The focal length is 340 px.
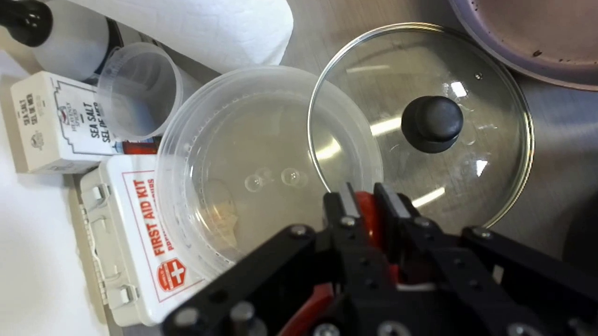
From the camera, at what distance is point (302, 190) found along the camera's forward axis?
44.4cm

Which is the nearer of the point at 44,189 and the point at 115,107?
the point at 44,189

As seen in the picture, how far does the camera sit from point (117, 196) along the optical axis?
376 mm

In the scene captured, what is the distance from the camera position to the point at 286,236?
0.117m

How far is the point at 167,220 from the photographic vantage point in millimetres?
405

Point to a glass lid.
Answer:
(433, 122)

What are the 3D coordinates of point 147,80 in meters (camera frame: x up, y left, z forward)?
(0.118, 0.202, 0.461)

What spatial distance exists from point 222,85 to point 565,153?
39.4 centimetres

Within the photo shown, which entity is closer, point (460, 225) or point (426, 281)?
point (426, 281)

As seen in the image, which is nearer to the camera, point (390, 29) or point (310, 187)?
point (390, 29)

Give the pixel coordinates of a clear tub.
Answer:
(261,140)

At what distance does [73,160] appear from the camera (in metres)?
0.359

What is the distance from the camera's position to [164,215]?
40.3cm

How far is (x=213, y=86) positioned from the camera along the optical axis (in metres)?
0.407

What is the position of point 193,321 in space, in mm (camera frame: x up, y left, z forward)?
(-36, 25, 81)

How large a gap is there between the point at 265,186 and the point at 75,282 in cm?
23.7

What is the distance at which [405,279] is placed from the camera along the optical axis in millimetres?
128

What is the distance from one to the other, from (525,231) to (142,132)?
1.571ft

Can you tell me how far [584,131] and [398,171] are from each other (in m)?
0.197
